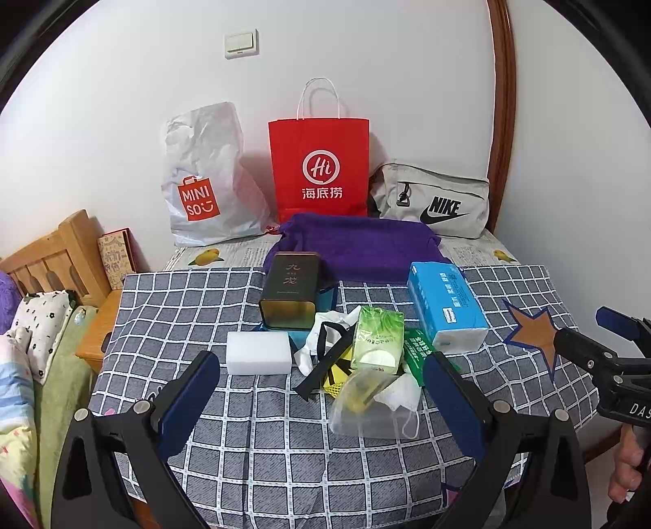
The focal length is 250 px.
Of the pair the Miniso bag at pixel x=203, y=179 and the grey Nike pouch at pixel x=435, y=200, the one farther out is the grey Nike pouch.
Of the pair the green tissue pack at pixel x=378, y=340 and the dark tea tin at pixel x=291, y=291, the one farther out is the dark tea tin.
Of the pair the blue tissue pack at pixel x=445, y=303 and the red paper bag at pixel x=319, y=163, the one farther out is the red paper bag.
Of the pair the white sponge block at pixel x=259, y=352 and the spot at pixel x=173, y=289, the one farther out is the spot at pixel x=173, y=289.
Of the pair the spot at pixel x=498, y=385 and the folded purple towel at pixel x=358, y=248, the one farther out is the folded purple towel at pixel x=358, y=248.
